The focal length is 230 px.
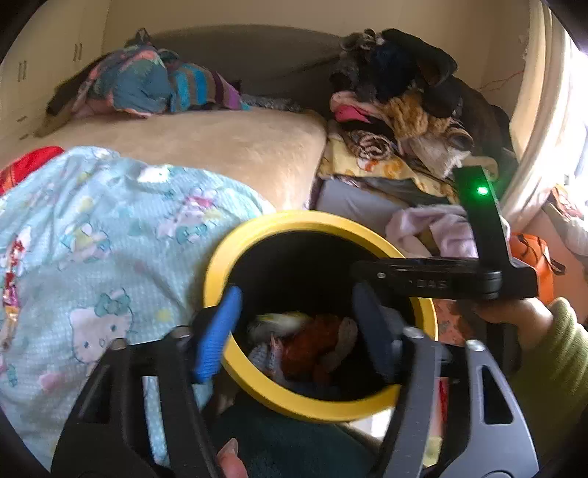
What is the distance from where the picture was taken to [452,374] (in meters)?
0.060

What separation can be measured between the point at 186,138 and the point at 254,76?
0.999 m

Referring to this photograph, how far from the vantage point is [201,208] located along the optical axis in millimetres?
302

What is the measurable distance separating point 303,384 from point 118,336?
27.0 cm

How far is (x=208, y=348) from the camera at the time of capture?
0.076 metres

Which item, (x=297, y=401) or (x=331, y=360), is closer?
(x=297, y=401)

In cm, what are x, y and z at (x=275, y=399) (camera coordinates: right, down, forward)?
(-1.4, 12.0, 13.3)

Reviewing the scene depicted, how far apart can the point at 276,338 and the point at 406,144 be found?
36.00 inches

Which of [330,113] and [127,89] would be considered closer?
[127,89]

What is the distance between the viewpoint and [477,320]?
13.9cm

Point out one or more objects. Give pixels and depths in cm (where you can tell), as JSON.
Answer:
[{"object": "pale blue cartoon-print blanket", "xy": [96, 235]}, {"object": "bed", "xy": [206, 147], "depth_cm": 55.2}, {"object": "pale curtain", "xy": [537, 121]}]

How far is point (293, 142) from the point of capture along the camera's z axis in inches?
27.34

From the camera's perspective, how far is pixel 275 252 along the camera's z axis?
0.302 meters

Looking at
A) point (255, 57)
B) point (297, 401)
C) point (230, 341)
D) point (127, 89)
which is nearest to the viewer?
point (297, 401)

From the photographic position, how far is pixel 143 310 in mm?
174

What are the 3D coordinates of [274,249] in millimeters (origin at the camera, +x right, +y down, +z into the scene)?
(-26, 20, 300)

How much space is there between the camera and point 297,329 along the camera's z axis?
33.6 cm

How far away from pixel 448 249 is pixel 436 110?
538 mm
